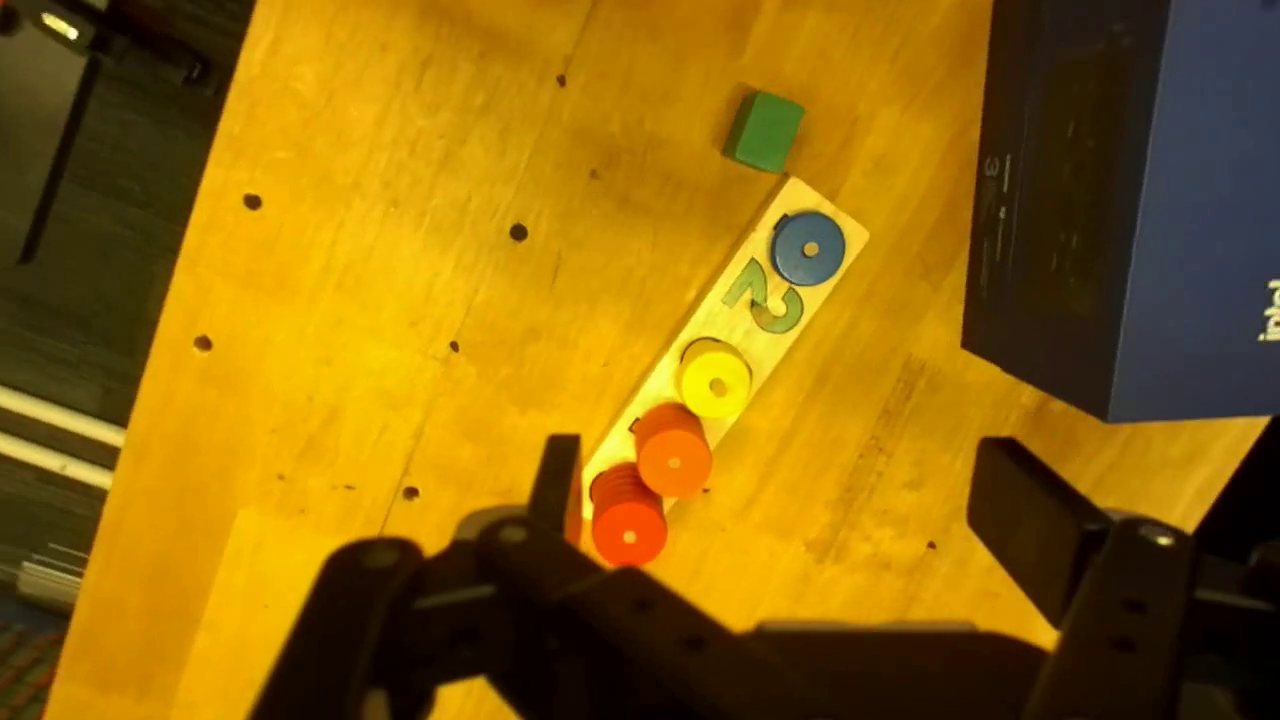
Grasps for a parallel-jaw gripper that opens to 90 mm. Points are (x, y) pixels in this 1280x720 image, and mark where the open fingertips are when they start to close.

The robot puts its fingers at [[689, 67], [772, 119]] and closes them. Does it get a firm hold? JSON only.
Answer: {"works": false, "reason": "finger_hits_object"}

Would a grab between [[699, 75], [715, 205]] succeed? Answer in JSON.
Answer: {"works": false, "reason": "slips"}

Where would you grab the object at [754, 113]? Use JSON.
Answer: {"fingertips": [[711, 117], [799, 149]]}

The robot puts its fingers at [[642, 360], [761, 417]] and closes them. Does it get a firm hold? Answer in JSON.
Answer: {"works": true}

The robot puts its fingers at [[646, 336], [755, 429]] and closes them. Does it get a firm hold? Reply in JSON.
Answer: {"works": true}

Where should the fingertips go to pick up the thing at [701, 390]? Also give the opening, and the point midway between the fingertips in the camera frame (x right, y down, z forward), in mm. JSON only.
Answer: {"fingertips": [[658, 324], [772, 398]], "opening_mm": 76, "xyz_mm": [40, -1, 395]}

